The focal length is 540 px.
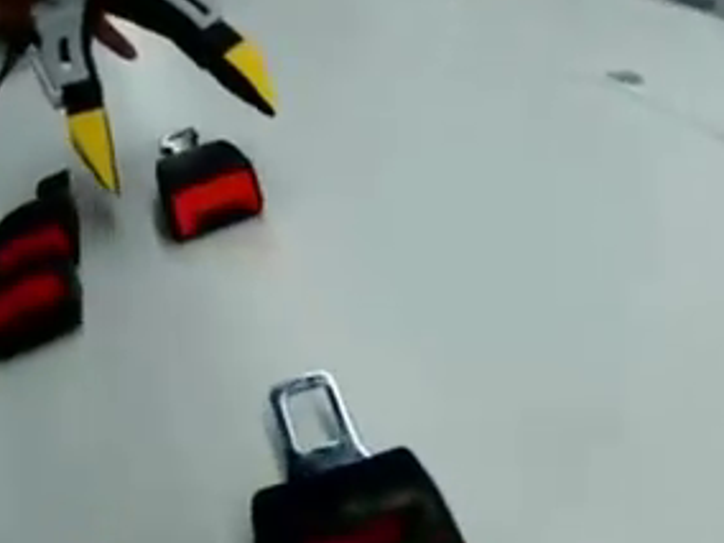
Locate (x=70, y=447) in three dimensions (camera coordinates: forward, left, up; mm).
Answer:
(169, 107, -63)

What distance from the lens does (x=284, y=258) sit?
0.808ft

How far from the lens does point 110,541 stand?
13.8cm

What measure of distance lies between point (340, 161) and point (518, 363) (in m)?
0.182

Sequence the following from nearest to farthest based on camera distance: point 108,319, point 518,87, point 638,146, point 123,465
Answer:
point 123,465, point 108,319, point 638,146, point 518,87

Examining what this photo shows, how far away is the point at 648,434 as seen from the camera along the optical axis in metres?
0.153

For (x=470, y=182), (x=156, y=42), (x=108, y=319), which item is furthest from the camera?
(x=156, y=42)

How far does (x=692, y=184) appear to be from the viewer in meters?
0.277

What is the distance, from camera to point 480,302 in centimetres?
21.1

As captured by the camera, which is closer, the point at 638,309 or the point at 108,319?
the point at 638,309

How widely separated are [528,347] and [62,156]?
0.410 meters

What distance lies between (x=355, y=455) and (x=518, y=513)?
52mm

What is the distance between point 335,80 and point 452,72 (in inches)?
4.02

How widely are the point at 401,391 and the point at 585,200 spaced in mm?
157

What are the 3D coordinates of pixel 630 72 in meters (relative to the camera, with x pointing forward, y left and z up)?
(0.445, -0.257, 0.195)

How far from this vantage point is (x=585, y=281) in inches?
8.48

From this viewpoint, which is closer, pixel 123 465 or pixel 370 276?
pixel 123 465

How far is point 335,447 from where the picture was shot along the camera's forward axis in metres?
0.159

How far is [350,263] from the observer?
0.238 m

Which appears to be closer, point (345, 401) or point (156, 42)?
point (345, 401)

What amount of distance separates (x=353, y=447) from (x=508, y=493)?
0.162 ft

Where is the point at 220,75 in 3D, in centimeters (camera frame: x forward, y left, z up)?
(29.1, 7.9, 11.6)

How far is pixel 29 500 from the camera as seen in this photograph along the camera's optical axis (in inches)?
5.91
